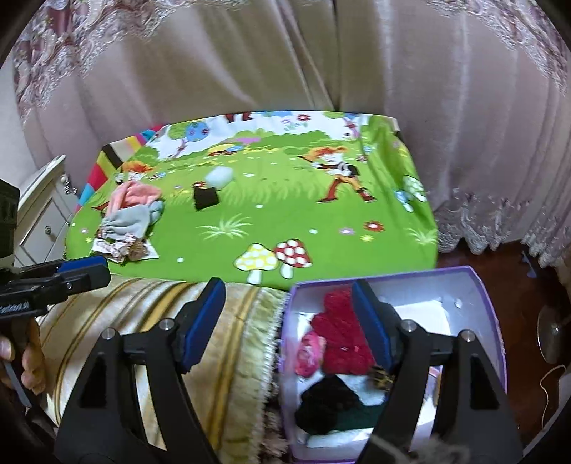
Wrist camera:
Question: Is a dark sock in the frame? Reply YES or NO.
Answer: YES

